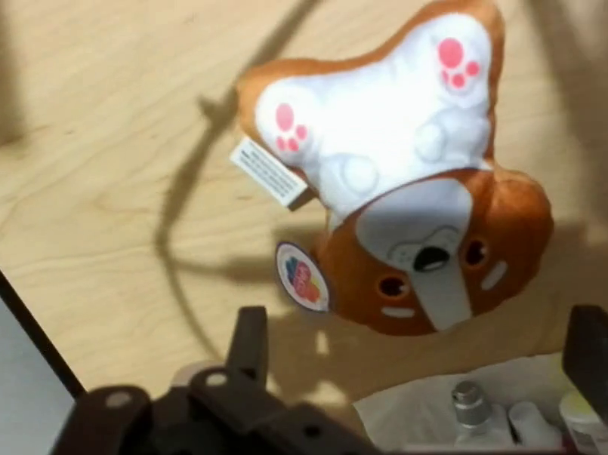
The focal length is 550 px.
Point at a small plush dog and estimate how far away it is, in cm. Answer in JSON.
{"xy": [412, 143], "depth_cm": 19.8}
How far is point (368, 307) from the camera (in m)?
0.235
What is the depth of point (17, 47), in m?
0.264
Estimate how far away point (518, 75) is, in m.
0.237
